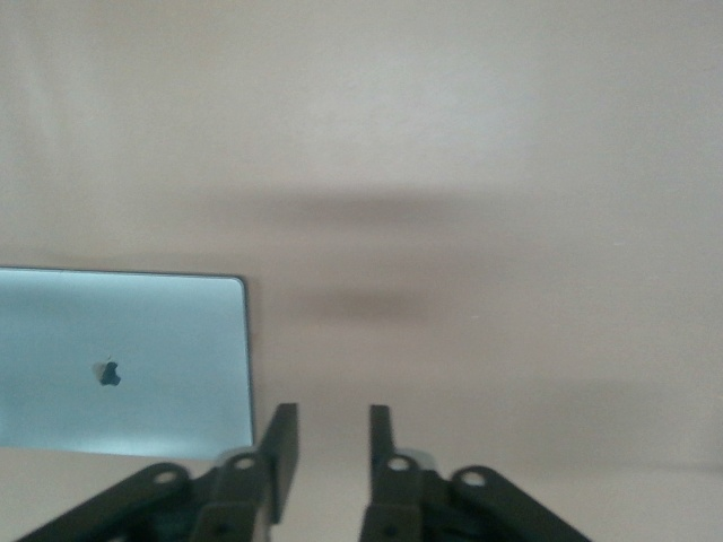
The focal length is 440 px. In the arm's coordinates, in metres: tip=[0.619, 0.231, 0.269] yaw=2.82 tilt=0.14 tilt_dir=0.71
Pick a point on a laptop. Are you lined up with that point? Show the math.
Laptop: pixel (129, 364)
Going straight down, the gripper lands at: (369, 270)
Error right in the picture ≈ -0.253 m
Error up in the picture ≈ -0.101 m
Picture right, in the arm's axes = (cos(yaw), sin(yaw)) = (cos(2.82), sin(2.82)) = (-0.949, 0.316)
Picture up, in the arm's axes = (-sin(yaw), cos(yaw)) = (-0.316, -0.949)
Move = error right × picture right + error up × picture up = -0.253 × (-0.949, 0.316) + (-0.101) × (-0.316, -0.949) = (0.272, 0.016) m
Target = tip + move = (0.619, 0.231) + (0.272, 0.016) = (0.891, 0.247) m
Length of the move = √(0.272² + 0.016²) = 0.272 m
Lined up (within 0.02 m)? 0.272 ≥ 0.02, so no
